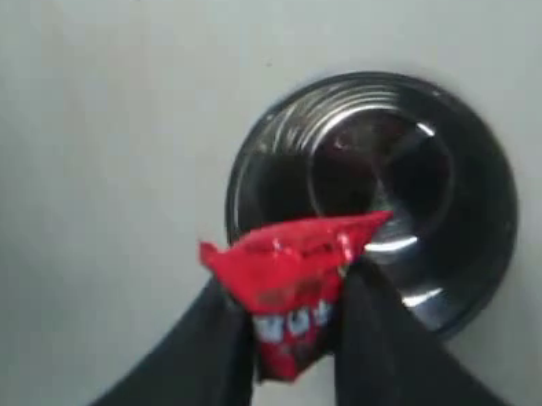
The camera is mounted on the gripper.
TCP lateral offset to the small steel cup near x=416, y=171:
1.5 inches right
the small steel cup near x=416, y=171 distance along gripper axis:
4.0 inches
